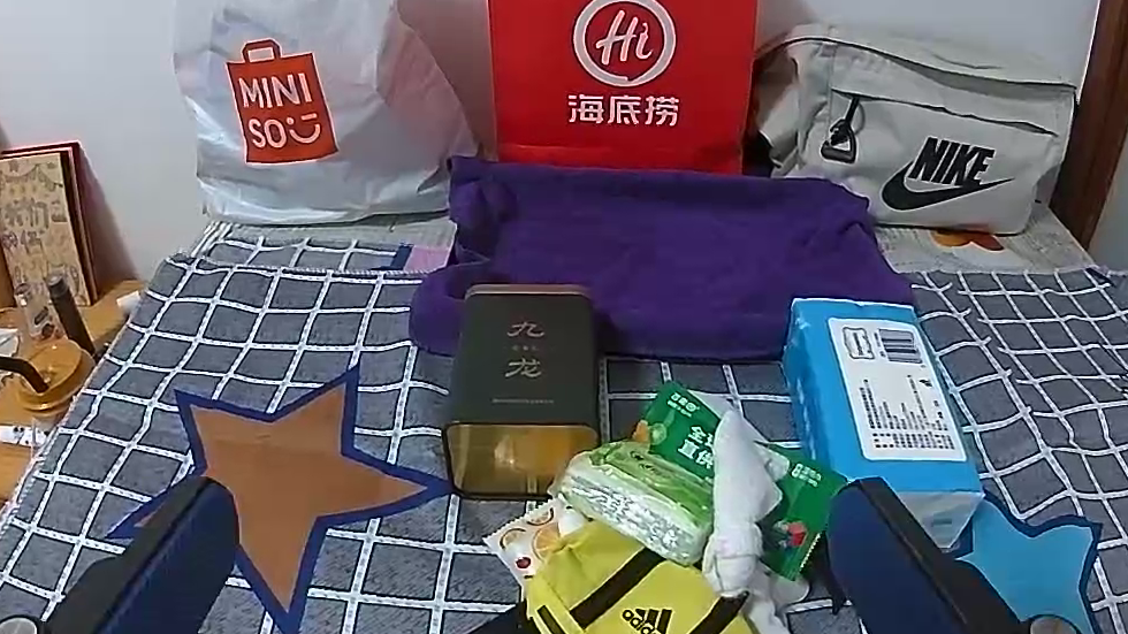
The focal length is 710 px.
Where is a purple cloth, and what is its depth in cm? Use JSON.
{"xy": [663, 252], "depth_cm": 57.5}
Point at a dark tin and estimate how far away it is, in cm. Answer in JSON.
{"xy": [523, 392], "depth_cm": 36.2}
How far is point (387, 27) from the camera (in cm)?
50.4
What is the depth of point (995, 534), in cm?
33.5
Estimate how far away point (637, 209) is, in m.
0.622
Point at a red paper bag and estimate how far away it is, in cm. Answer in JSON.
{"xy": [620, 35], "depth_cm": 56.3}
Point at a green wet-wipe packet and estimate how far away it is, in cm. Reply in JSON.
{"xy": [640, 501], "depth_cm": 30.0}
